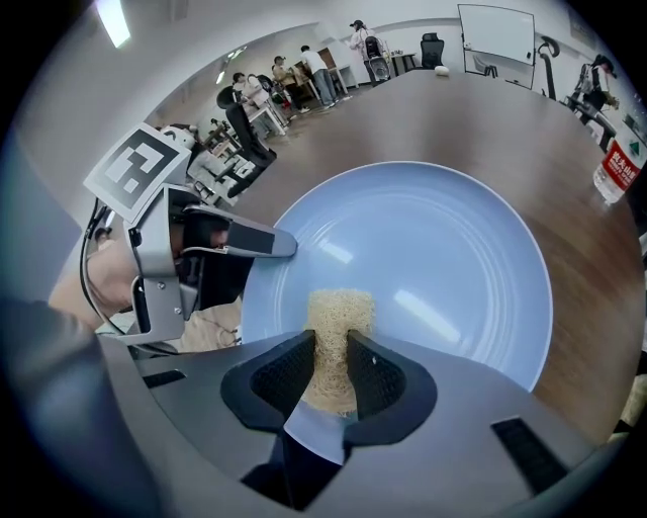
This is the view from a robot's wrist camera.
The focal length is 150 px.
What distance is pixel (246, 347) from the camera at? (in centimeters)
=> I'd say 7.1 cm.
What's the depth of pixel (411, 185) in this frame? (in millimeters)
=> It's about 132 mm away.
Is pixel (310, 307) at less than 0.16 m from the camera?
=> yes
